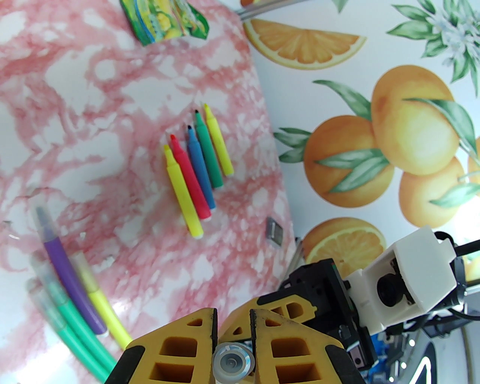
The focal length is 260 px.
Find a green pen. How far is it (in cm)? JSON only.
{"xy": [202, 132], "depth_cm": 34.9}
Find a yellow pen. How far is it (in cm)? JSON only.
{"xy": [187, 207], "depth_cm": 30.3}
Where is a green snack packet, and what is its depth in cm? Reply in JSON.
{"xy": [155, 20], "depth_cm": 25.2}
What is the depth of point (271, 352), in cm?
6.0
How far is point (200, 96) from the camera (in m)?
0.372
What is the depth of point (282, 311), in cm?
14.2
